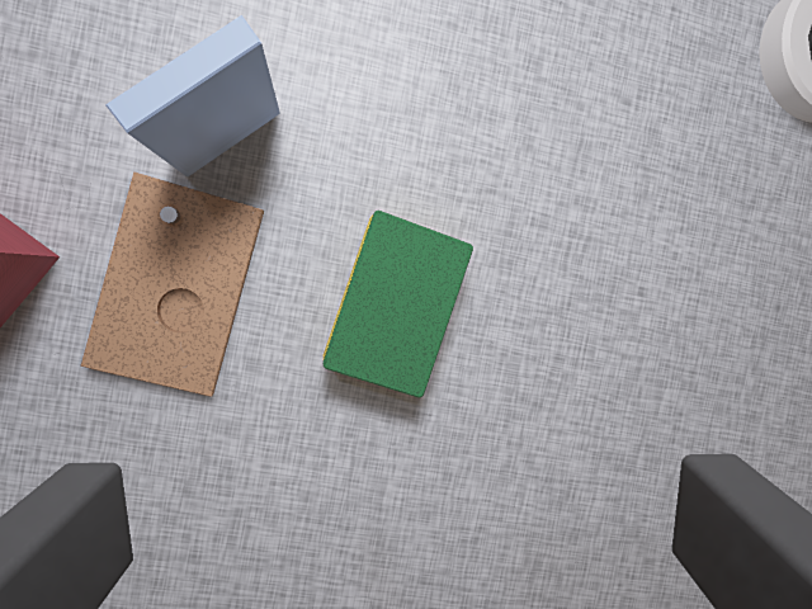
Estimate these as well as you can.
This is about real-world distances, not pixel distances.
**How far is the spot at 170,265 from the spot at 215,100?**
10 cm

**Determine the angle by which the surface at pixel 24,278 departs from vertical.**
0°

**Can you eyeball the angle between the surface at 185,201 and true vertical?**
90°

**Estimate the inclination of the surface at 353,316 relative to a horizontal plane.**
0°

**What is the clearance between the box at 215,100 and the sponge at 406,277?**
8 cm

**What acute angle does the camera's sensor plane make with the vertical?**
81°

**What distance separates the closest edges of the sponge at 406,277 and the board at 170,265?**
5 cm

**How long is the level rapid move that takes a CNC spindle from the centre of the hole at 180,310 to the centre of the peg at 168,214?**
5 cm

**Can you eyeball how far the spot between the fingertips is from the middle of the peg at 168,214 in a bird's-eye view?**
12 cm

